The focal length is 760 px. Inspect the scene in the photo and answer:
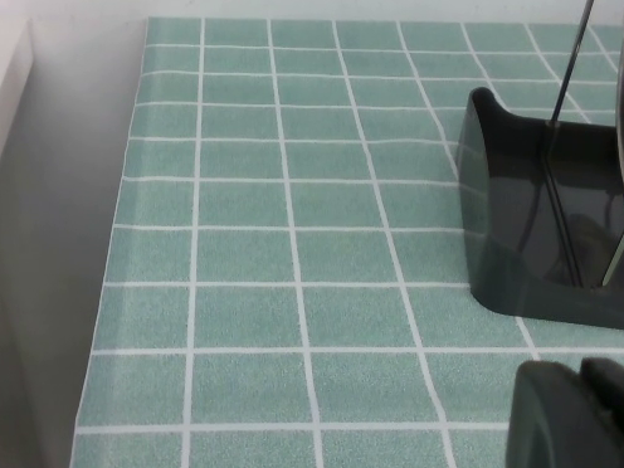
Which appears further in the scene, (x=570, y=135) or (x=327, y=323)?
(x=570, y=135)

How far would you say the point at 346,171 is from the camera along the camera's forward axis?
1.448 feet

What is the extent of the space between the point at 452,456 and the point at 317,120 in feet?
0.813

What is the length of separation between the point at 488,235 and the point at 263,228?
0.113 meters

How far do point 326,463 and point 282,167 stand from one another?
196mm

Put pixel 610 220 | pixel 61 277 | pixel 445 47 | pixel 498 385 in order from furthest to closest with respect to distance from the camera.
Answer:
pixel 61 277, pixel 445 47, pixel 610 220, pixel 498 385

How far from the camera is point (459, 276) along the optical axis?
380 mm

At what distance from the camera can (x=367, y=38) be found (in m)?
0.578

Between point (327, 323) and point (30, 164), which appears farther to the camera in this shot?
point (30, 164)

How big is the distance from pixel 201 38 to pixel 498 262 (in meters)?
0.307

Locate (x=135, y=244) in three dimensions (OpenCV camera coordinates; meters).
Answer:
(-0.088, 0.005, 0.376)

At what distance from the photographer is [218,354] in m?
0.327

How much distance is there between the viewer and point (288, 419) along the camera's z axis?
0.305m

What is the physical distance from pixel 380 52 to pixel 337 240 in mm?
222

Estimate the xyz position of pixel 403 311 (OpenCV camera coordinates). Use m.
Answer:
(0.042, 0.036, 0.358)

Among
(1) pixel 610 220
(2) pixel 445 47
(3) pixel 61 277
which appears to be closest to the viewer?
(1) pixel 610 220

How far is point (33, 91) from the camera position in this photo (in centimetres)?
60.8

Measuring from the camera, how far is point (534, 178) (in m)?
0.463

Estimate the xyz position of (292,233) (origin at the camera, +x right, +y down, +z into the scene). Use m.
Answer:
(-0.010, 0.000, 0.394)

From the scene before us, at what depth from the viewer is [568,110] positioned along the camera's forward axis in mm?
515

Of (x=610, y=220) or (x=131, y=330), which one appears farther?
(x=610, y=220)

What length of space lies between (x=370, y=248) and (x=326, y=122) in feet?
0.400

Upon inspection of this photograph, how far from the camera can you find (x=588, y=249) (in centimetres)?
41.6
